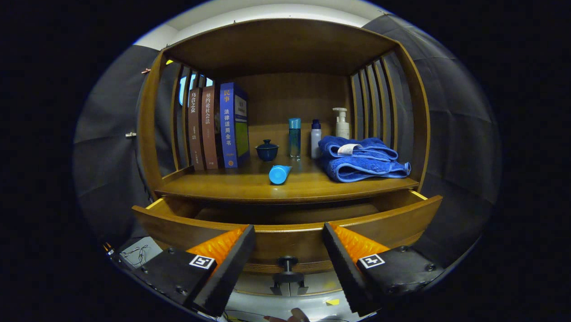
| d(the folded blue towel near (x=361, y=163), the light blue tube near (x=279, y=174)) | 14.5 centimetres. |
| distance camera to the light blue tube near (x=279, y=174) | 24.9 centimetres. |
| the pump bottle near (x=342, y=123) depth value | 42.0 centimetres. |
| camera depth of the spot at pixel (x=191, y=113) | 32.1 centimetres. |
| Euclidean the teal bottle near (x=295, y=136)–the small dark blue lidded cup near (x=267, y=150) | 9.3 centimetres. |
